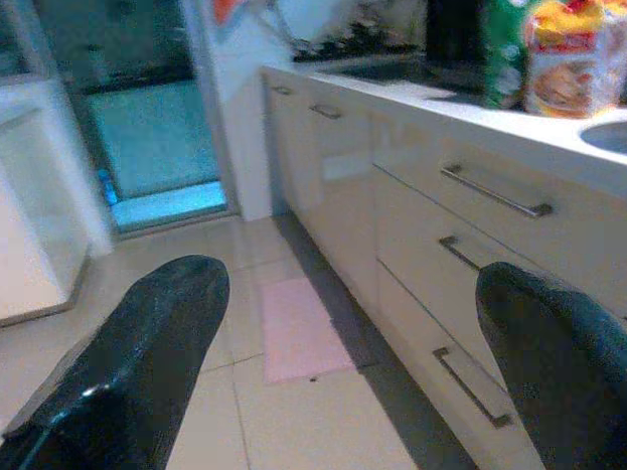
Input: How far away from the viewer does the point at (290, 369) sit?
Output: Approximately 1145 mm
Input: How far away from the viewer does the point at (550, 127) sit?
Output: Approximately 508 mm
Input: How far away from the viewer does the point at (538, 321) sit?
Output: Approximately 76 mm
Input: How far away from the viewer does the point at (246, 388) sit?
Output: Approximately 1103 mm
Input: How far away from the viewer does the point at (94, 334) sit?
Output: Approximately 66 mm
